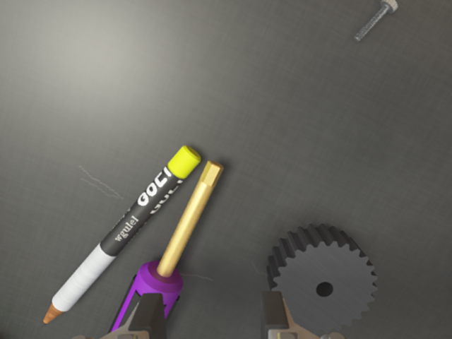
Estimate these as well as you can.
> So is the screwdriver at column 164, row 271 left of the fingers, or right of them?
left
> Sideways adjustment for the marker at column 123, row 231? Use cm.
4.6 cm to the left
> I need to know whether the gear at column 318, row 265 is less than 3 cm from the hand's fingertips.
no
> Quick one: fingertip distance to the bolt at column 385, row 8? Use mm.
roughly 150 mm
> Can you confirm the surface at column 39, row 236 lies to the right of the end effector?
no
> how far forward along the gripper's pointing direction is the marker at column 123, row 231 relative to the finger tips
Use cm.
roughly 3.6 cm
